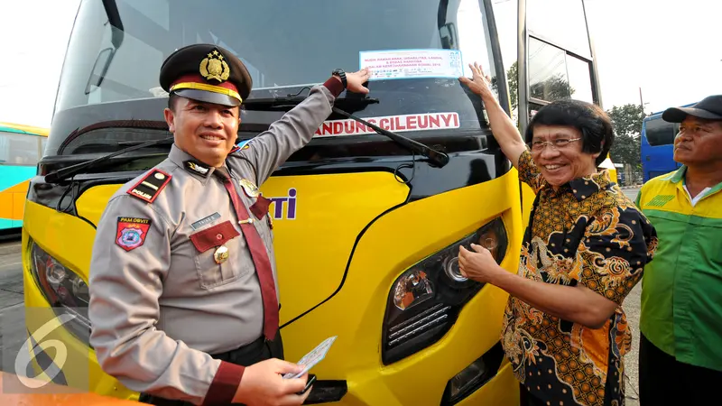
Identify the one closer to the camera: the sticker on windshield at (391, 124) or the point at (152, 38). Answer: The sticker on windshield at (391, 124) sits closer.
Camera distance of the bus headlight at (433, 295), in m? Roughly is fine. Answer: About 1.30 m from the camera.
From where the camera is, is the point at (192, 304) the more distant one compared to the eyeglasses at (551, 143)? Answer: No.
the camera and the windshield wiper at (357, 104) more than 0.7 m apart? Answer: Yes.
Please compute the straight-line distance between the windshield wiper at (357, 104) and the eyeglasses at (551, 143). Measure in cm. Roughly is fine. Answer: My estimate is 58 cm.
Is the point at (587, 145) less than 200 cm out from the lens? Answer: Yes.
